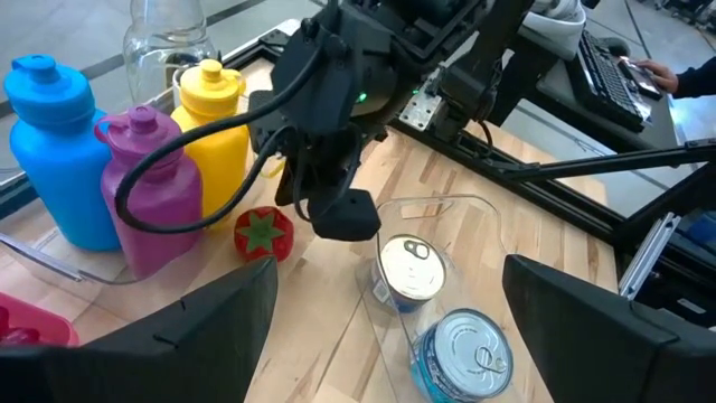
Would a 500 millimetres advance of the TCP along its approach vector fall short of the tomato seen at 264,233? (Y/N) N
Check whether the tomato seen at 264,233 lies right of the TCP. (Y/N) N
